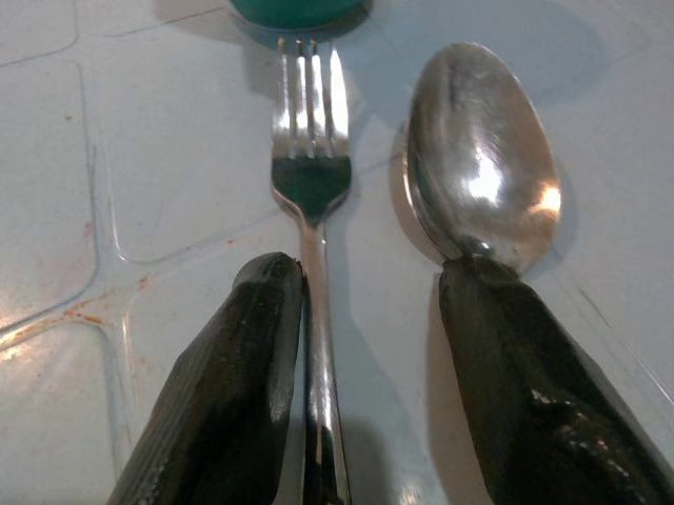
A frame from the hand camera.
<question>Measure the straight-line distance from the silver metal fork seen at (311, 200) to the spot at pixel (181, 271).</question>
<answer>Roughly 0.039 metres in a straight line.</answer>
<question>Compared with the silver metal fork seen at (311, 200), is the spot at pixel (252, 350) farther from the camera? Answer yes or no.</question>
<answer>No.</answer>
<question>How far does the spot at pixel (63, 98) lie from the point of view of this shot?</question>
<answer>The camera is 0.140 metres from the spot at pixel (63, 98).</answer>
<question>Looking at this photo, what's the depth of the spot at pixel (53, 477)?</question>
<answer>0.087 metres or so.</answer>
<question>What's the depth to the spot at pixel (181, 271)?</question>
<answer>The spot at pixel (181, 271) sits about 0.111 metres away.</answer>
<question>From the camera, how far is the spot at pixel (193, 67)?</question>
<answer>I'd say 0.148 metres.</answer>
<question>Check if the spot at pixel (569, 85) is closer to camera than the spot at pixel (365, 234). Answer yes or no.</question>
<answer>No.</answer>
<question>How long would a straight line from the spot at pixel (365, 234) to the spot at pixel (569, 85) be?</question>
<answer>~0.094 metres</answer>
